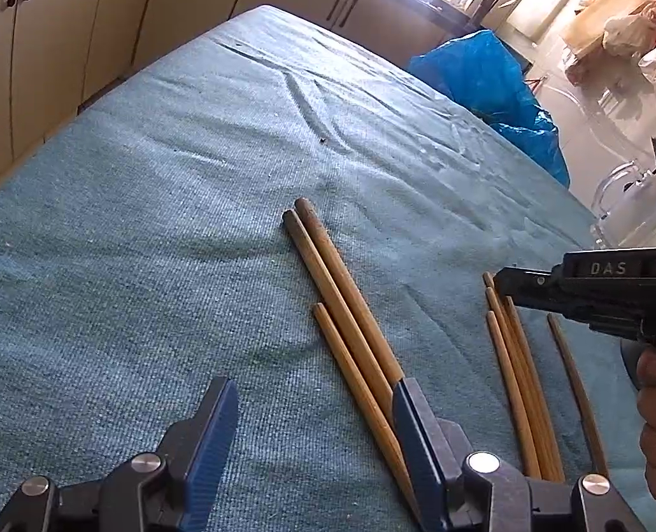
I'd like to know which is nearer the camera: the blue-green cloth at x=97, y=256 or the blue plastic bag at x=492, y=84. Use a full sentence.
When the blue-green cloth at x=97, y=256 and the blue plastic bag at x=492, y=84 are compared by distance to the camera, the closer is the blue-green cloth.
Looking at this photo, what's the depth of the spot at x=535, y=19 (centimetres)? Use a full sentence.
The estimated depth of the spot at x=535, y=19 from the camera is 120.6 cm.
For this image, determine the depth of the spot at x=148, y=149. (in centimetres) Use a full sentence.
The picture puts the spot at x=148, y=149 at a depth of 17.4 cm.
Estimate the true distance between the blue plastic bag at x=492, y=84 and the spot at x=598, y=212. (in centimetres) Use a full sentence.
The estimated distance from the spot at x=598, y=212 to the blue plastic bag at x=492, y=84 is 38.6 cm.
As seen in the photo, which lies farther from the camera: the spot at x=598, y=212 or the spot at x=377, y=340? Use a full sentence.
Given the spot at x=598, y=212 and the spot at x=377, y=340, the farther one from the lens is the spot at x=598, y=212.
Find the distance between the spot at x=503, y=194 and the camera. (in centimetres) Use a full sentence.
The spot at x=503, y=194 lies at roughly 38.2 cm from the camera.
